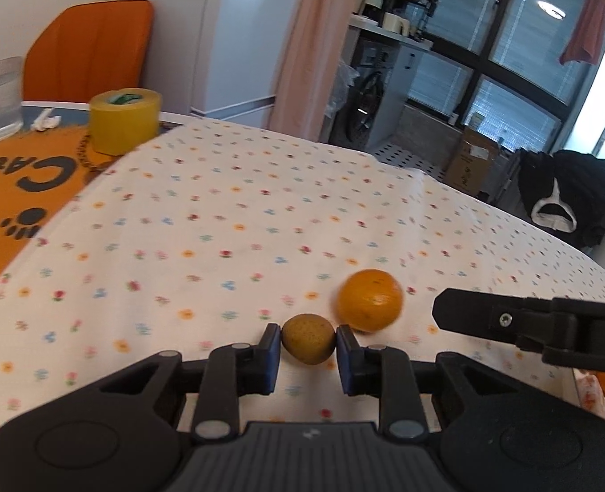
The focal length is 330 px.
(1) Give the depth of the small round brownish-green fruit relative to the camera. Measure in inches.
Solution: 5.5
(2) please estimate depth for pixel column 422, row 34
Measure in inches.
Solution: 84.1
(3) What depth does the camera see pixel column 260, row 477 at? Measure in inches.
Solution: 1.8
